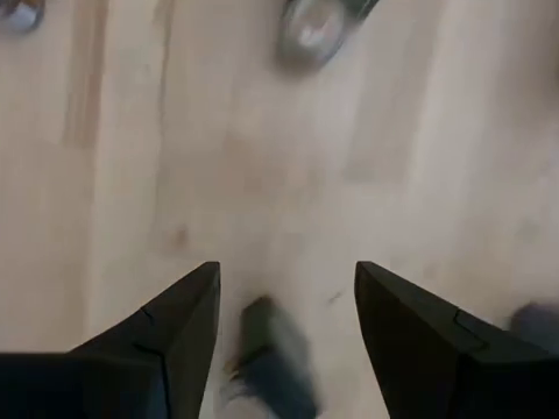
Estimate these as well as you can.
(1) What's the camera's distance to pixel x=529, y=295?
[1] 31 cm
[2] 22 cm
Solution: [1] 31 cm
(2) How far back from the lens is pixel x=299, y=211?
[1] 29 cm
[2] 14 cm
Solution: [1] 29 cm
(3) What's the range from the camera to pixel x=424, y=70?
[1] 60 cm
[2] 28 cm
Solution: [2] 28 cm
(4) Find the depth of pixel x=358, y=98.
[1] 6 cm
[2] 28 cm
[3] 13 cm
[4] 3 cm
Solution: [2] 28 cm
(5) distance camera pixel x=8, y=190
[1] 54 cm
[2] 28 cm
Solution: [2] 28 cm
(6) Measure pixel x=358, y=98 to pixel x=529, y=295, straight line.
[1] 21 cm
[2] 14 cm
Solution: [1] 21 cm
